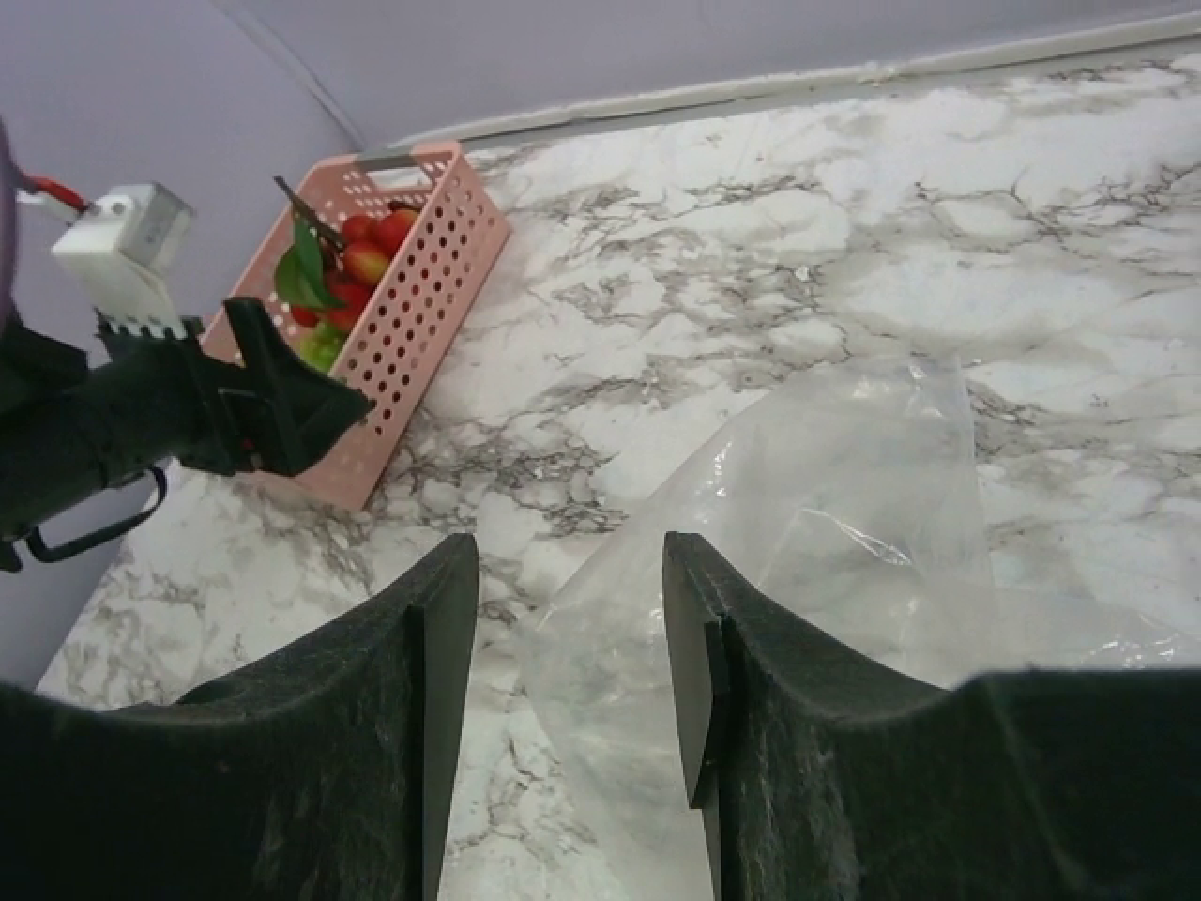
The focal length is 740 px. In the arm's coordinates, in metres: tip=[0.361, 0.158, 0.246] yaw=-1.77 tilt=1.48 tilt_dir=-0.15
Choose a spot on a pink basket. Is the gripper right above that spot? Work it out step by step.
Pink basket: pixel (395, 351)
Spot straight below the gripper: (842, 753)
Error right in the image ≈ -0.256 m
Error up in the image ≈ 0.299 m
Image right, in the arm's axes = (cos(yaw), sin(yaw)) = (cos(-1.77), sin(-1.77)) = (-0.198, -0.980)
Image up, in the arm's axes = (-sin(yaw), cos(yaw)) = (0.980, -0.198)
Move = error right * image right + error up * image up = -0.256 * (-0.198, -0.980) + 0.299 * (0.980, -0.198) = (0.344, 0.192) m
New position = tip + move = (0.361, 0.158) + (0.344, 0.192) = (0.705, 0.350) m
Distance to move = sqrt(0.344^2 + 0.192^2) = 0.394 m
Lined up (within 0.02 m)? 0.394 >= 0.02, so no
